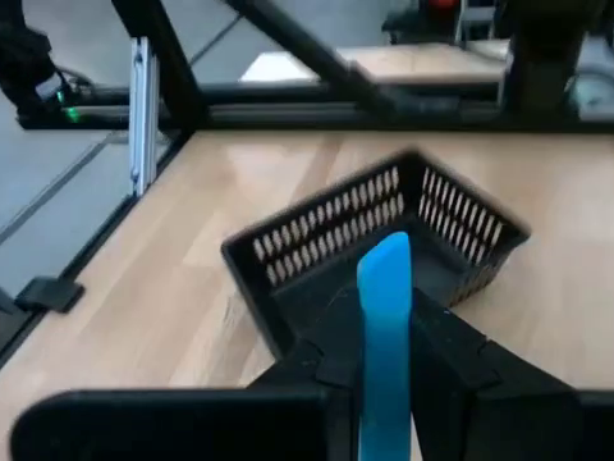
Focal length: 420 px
So how far away from us is the point at column 241, row 170 in this picture in millimetres? No need to be exact. Answer in JSON. -> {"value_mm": 418}
between the point at column 18, row 370 and the point at column 169, row 112 which is further from camera
Answer in JSON. -> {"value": "point at column 169, row 112"}
Distance from camera: which is greater, the point at column 411, row 100 or the empty black tray located at column 324, row 284? Answer in JSON. -> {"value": "point at column 411, row 100"}
checking depth order, the point at column 169, row 67 or the point at column 567, row 366 nearer the camera? Answer in JSON. -> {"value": "point at column 567, row 366"}
What's the camera's distance to the point at column 536, row 249 in millimetres? No need to be exact. Answer in JSON. -> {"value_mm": 274}
I'm wondering how far the empty black tray located at column 324, row 284 is from the point at column 567, row 366. I need it in millimetres. No need to be exact. Answer in JSON. -> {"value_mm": 155}
